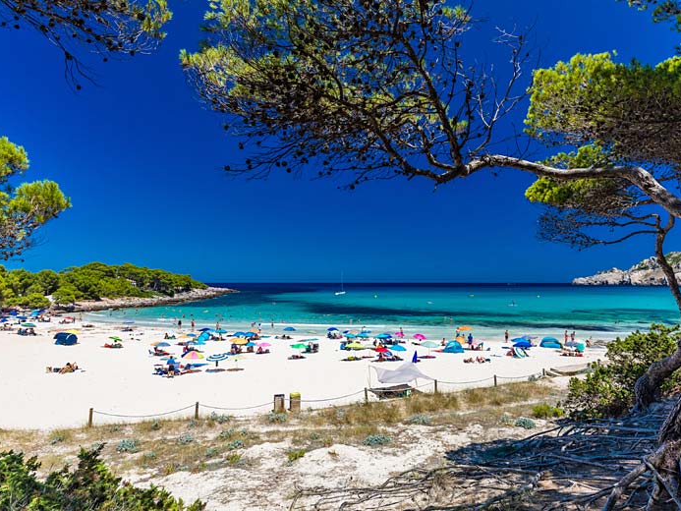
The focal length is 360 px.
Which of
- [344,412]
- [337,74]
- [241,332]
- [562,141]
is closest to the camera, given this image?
[337,74]

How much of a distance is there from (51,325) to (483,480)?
4987cm

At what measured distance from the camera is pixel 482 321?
49955 millimetres

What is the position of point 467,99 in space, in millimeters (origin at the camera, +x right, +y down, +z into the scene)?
(1185, -1462, 3402)

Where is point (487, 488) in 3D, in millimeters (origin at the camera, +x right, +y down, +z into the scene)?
(1730, 2748, 4277)

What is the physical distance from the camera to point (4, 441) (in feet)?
31.3

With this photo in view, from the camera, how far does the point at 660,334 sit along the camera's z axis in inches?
359

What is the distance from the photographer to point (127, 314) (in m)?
57.0

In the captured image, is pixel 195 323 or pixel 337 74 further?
pixel 195 323

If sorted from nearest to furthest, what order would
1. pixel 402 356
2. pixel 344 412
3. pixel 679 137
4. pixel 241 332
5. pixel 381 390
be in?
1. pixel 679 137
2. pixel 344 412
3. pixel 381 390
4. pixel 402 356
5. pixel 241 332

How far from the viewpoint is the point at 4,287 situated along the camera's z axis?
168 feet

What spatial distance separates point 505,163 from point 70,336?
3600 centimetres

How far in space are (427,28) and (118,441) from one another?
11.3 meters

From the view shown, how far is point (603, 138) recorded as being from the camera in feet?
20.8

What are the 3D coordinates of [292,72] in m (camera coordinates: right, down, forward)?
(-0.52, -1.96, 3.82)

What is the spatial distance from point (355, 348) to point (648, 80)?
77.9ft

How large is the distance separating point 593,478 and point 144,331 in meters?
43.6

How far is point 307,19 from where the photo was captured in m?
3.68

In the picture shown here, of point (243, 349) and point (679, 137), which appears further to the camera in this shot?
point (243, 349)

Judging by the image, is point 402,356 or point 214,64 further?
point 402,356

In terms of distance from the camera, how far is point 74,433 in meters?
10.1

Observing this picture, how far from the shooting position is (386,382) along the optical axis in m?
15.6

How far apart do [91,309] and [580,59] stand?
75936 mm
